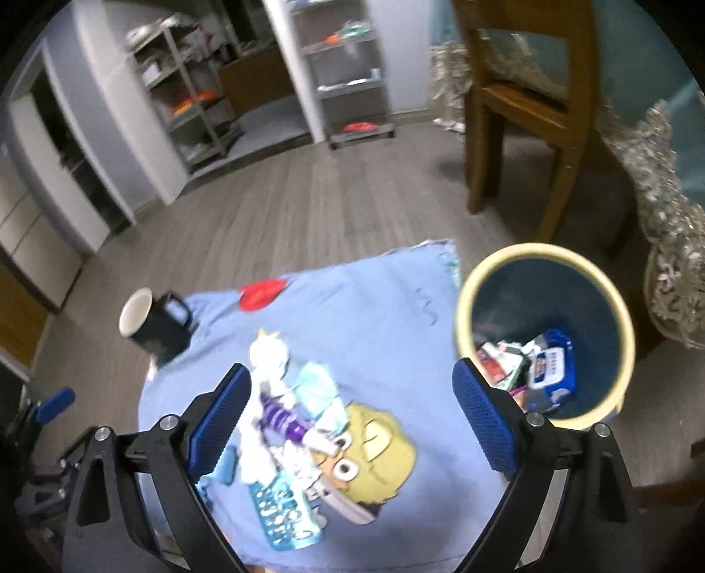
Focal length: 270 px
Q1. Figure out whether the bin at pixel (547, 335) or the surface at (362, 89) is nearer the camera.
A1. the bin at pixel (547, 335)

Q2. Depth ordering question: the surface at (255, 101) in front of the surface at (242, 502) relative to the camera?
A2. nope

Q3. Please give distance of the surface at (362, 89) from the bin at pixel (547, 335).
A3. ~48.5 in

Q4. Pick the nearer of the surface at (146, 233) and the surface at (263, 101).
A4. the surface at (146, 233)

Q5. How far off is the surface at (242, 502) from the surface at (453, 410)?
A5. ~10.8 in

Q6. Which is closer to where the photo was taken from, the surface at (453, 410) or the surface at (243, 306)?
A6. the surface at (453, 410)

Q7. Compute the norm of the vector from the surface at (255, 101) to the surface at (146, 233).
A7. ~86.5 in

